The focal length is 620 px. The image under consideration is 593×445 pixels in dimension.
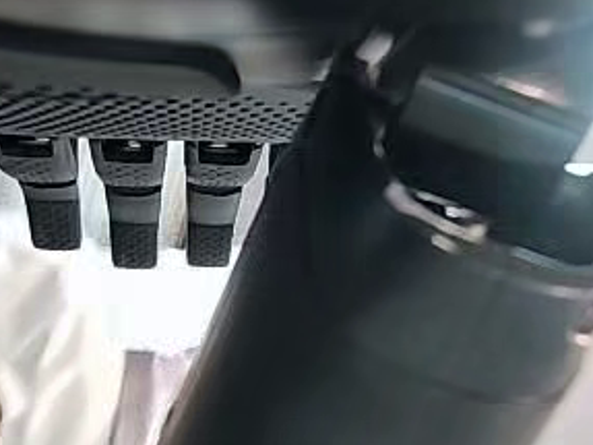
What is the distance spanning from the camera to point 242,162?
0.135 meters

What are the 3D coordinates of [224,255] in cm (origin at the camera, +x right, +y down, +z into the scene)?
(-2.1, 1.0, 18.1)

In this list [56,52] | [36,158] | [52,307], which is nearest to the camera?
[56,52]

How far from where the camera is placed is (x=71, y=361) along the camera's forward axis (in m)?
0.540

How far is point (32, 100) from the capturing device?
0.280ft

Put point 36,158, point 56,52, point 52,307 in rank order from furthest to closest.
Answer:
point 52,307
point 36,158
point 56,52

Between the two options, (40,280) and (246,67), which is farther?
(40,280)

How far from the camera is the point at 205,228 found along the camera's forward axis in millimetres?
173

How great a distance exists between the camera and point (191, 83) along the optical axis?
0.073m

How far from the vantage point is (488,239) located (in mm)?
72

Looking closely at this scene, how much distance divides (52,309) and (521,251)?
0.547 meters

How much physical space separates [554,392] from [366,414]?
0.068ft

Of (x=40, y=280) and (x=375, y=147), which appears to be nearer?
(x=375, y=147)

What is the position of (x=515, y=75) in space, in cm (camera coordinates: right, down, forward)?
(2.2, -1.5, 6.9)

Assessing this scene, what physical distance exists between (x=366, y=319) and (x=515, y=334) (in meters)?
0.015

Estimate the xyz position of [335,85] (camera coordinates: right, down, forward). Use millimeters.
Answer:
(4, -15, 71)

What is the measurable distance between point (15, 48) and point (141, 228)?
0.114 m

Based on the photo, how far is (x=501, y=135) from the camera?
71 mm

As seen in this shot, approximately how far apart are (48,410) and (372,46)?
0.563m

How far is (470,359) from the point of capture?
73mm

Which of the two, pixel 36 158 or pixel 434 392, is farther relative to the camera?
pixel 36 158

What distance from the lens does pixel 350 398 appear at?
76 millimetres

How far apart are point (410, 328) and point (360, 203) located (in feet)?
0.050
